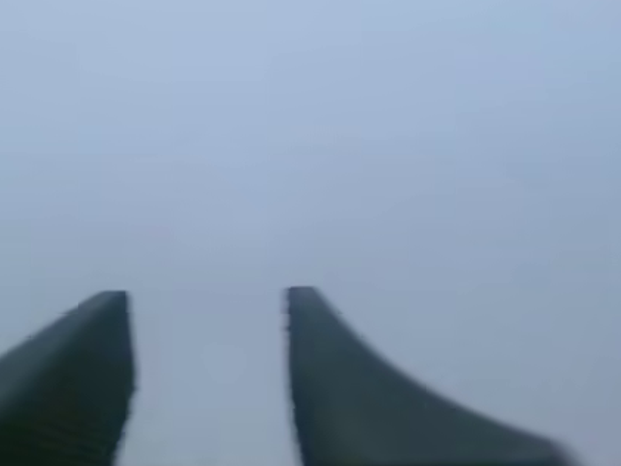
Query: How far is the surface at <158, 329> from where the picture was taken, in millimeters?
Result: 293 mm
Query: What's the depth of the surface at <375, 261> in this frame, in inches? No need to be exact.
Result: 11 in
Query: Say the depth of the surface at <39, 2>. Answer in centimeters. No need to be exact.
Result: 27 cm
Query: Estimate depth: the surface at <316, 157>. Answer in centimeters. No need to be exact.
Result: 28 cm
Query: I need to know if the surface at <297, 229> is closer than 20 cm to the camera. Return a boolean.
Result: false
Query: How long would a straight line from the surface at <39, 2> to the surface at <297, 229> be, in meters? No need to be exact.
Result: 0.17 m
